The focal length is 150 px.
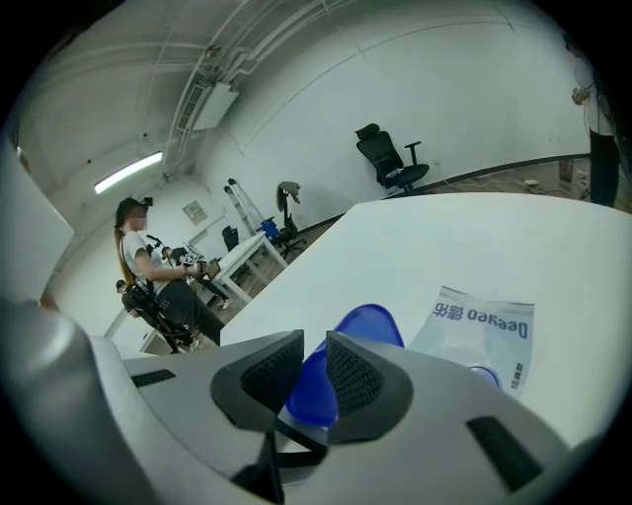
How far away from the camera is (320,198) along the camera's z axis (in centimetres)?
240.5

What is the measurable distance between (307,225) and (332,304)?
106.13 inches

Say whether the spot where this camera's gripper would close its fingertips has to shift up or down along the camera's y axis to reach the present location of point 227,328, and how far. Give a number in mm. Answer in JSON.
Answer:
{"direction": "down", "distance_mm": 133}

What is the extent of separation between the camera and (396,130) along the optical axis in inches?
55.79

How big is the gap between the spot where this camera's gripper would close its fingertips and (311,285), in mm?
185

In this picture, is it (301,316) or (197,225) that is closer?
(301,316)

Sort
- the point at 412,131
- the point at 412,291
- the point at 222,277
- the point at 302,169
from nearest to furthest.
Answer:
the point at 412,291 < the point at 222,277 < the point at 412,131 < the point at 302,169

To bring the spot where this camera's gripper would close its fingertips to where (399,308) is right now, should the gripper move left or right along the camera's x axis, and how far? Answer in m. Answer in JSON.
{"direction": "right", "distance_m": 0.111}

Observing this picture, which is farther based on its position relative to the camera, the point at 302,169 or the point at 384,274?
the point at 302,169

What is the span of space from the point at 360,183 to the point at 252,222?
216.5cm

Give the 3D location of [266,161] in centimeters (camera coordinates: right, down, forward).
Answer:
(-87.5, -162.3, 223.7)

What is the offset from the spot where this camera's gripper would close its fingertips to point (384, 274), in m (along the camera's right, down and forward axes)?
(0.113, -0.023, 0.114)

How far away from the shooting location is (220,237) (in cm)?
299.3

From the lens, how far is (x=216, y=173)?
2673 mm

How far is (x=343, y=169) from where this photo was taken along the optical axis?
1982mm

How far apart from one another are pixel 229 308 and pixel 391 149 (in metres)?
3.261

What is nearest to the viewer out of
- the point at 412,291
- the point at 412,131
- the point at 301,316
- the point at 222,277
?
the point at 412,291

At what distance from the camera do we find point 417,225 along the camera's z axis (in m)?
0.263

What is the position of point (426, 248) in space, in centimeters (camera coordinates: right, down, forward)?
(18.0, -1.2, 21.3)

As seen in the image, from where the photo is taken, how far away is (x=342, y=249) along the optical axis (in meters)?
0.336

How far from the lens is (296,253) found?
7.522 feet

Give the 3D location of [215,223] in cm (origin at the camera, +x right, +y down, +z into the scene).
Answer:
(-229.1, -72.4, 295.2)

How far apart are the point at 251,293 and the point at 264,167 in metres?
2.148

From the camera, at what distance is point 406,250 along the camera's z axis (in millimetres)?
234

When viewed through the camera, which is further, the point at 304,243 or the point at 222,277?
the point at 304,243

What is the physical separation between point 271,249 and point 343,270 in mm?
1123

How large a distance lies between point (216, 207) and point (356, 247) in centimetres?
379.6
